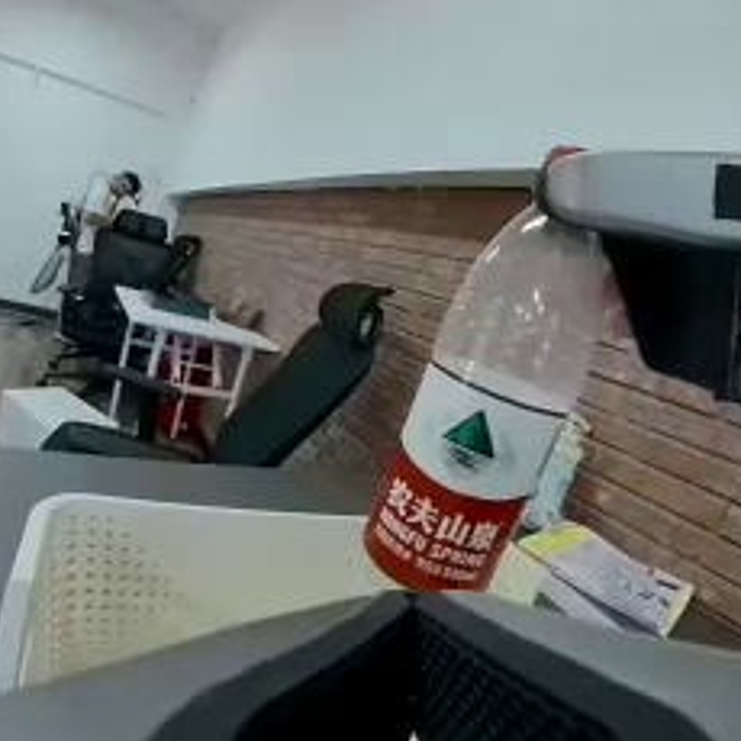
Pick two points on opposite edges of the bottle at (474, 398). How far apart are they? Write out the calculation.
Real size ≈ 5.7 cm
Opposite edges: (425, 375), (557, 437)
Size in the image = √((557 - 425)² + (437 - 375)²) = 146 px
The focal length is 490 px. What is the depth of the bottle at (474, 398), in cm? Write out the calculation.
Distance from the camera = focal length × real size / size in the image = 490 × 5.7 / 146 = 19.1 cm
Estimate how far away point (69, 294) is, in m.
2.537
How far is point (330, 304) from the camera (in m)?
1.349
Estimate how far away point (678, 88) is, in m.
0.741
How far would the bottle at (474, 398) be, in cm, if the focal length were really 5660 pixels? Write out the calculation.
Distance from the camera = focal length × real size / size in the image = 5660 × 5.7 / 146 = 221.0 cm
